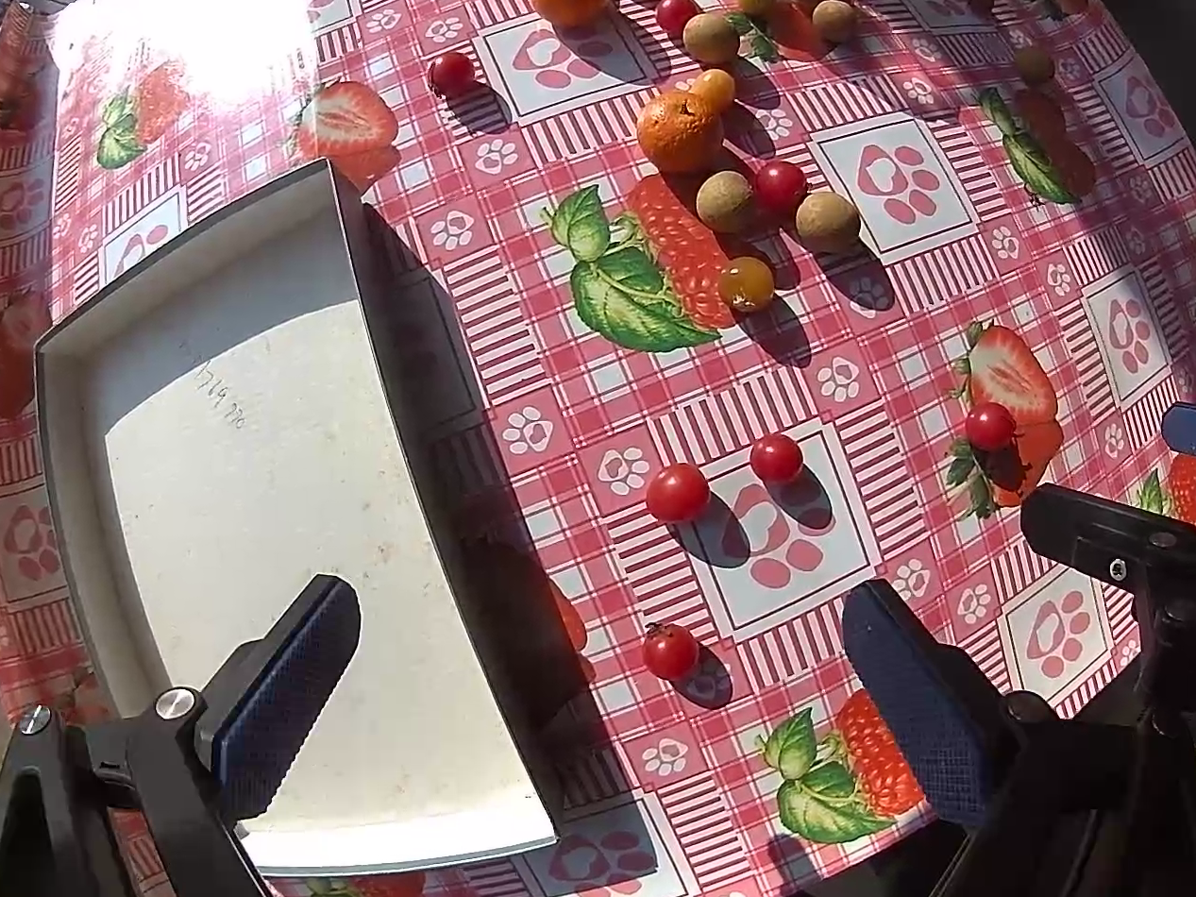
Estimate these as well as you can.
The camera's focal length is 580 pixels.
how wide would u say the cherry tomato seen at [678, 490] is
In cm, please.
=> It measures about 2.3 cm.
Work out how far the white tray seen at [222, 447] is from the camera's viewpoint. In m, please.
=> Around 0.226 m.
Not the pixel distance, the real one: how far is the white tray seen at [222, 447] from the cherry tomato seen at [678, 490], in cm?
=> Estimated: 20.1 cm.
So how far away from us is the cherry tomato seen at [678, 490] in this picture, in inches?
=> Maybe 8.2 in.
